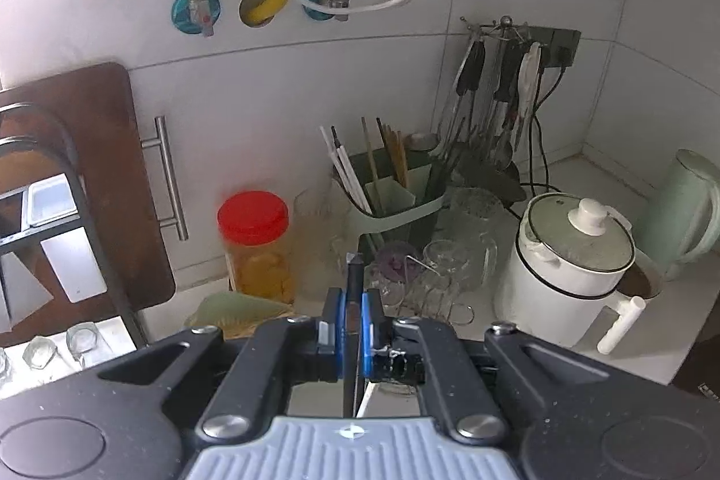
<question>Let me know the length of the jar seen at 251,217. Give it in cm.</question>
<answer>approx. 14.5cm</answer>
<question>I'm curious how wide the jar seen at 251,217 is. Give it in cm.</question>
<answer>approx. 8.5cm</answer>
<question>What distance is the jar seen at 251,217 from the camera at? Give it in cm.</question>
<answer>approx. 53.4cm</answer>
